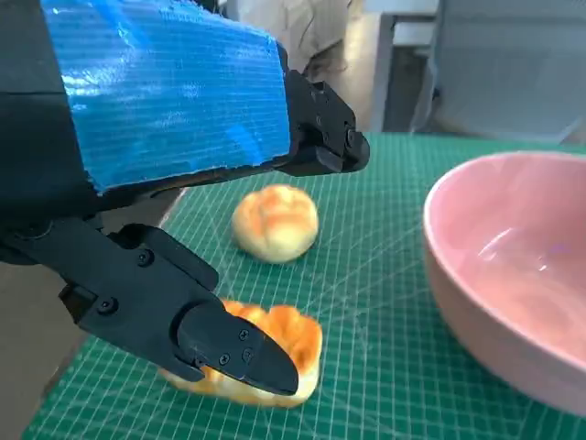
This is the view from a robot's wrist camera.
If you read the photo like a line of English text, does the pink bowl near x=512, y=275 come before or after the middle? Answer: after
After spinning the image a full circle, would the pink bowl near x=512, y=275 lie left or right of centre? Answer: right
